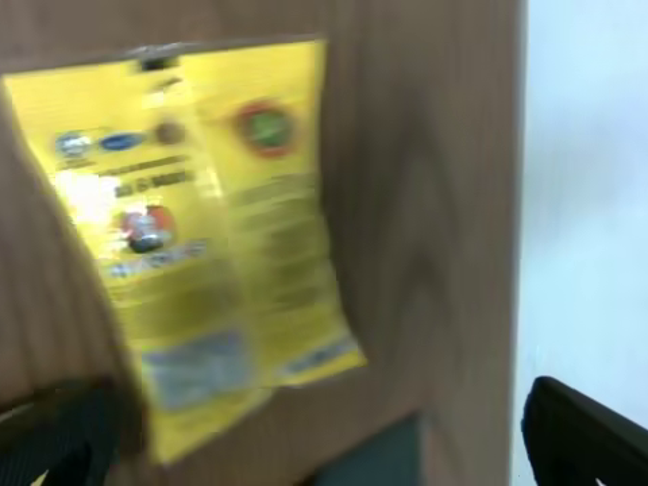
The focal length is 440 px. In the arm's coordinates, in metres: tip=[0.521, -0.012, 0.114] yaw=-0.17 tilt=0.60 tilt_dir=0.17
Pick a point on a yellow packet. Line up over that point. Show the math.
Yellow packet: pixel (105, 120)
Going straight down, the gripper lands at: (182, 273)
Gap right in the picture ≈ -0.020 m
Gap up in the picture ≈ 0.058 m
Picture right, in the arm's axes = (cos(yaw), sin(yaw)) = (cos(-0.17), sin(-0.17)) = (0.986, -0.169)
Picture up, in the arm's axes = (-sin(yaw), cos(yaw)) = (0.169, 0.986)
Move = gap right · picture right + gap up · picture up = -0.020 · (0.986, -0.169) + 0.058 · (0.169, 0.986) = (-0.010, 0.061) m
Target = tip + move = (0.521, -0.012) + (-0.010, 0.061) = (0.511, 0.049) m
Distance to move = √((-0.010)² + 0.061²) = 0.062 m
Already lined up (within 0.02 m)? 0.062 ≥ 0.02, so no
